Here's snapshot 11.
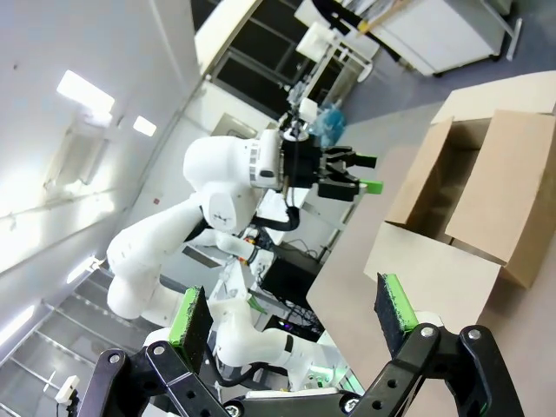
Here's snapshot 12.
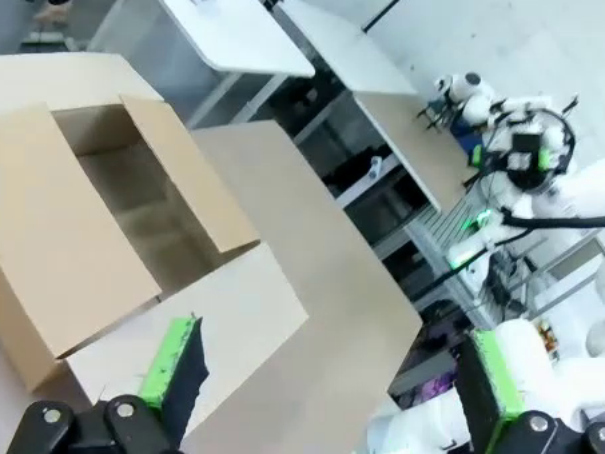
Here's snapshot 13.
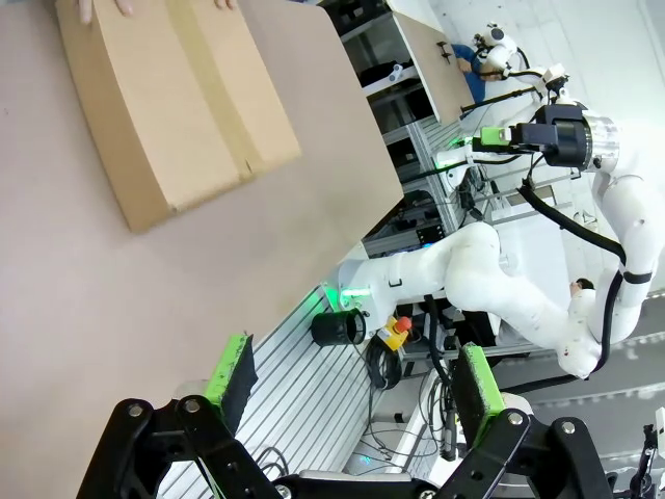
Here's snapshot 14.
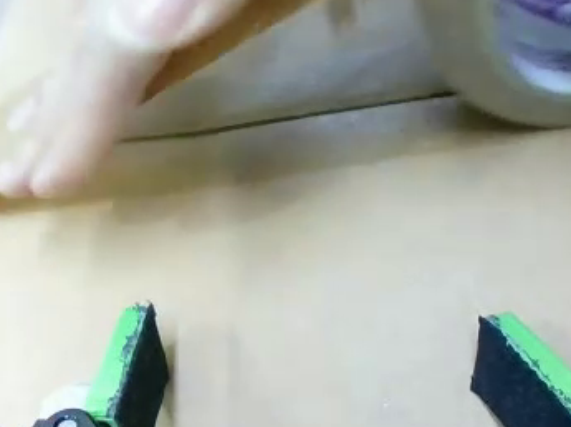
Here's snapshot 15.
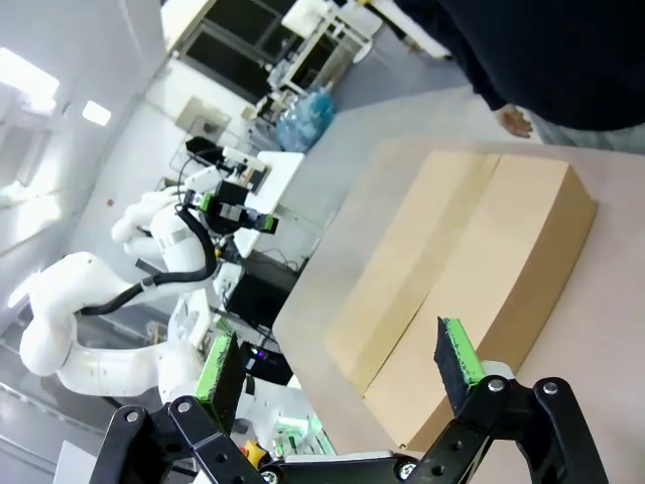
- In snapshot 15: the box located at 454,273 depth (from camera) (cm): 40
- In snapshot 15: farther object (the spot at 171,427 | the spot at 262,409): spot at 262,409
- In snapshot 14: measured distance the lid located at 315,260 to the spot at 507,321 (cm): 6
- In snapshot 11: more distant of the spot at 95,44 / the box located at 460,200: spot at 95,44
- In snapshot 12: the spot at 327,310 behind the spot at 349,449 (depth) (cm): 17
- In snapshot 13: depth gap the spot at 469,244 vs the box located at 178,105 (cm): 41
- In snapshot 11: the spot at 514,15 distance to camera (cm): 164
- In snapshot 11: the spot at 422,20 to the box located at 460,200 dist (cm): 221
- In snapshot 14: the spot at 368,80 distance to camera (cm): 20
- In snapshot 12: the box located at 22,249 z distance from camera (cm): 39
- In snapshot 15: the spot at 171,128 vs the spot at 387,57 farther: spot at 171,128
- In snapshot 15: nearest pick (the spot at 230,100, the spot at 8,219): spot at 8,219
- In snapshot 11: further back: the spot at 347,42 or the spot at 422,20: spot at 347,42
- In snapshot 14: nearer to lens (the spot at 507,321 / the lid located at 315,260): spot at 507,321
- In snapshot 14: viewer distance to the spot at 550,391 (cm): 10
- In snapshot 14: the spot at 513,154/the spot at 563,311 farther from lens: spot at 513,154
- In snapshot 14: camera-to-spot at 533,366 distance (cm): 11
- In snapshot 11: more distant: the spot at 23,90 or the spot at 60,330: spot at 60,330
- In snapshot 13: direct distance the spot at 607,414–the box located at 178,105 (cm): 316
